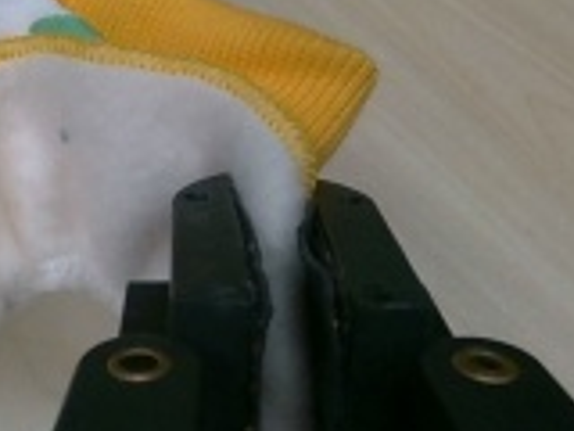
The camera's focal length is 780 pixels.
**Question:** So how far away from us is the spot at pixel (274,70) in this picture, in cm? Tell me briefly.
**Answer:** In this image, the depth of the spot at pixel (274,70) is roughly 9.3 centimeters.

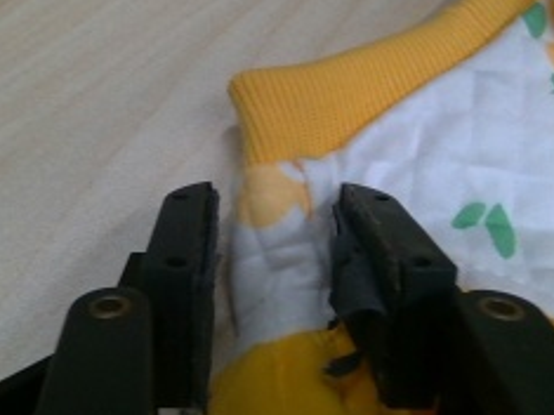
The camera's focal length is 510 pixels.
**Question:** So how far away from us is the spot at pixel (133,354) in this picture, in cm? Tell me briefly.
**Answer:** In this image, the depth of the spot at pixel (133,354) is roughly 5.9 centimeters.

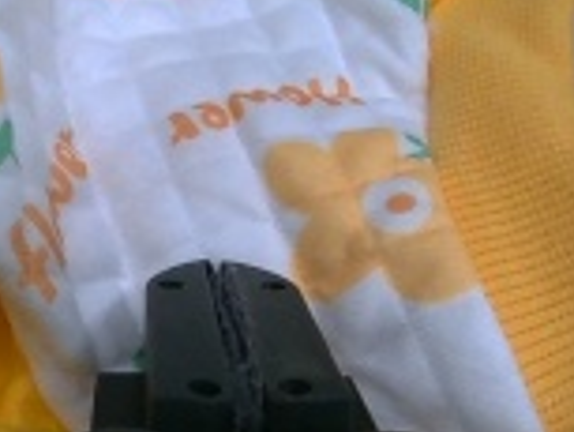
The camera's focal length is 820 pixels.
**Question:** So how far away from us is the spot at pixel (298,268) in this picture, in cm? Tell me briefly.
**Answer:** In this image, the depth of the spot at pixel (298,268) is roughly 10.3 centimeters.

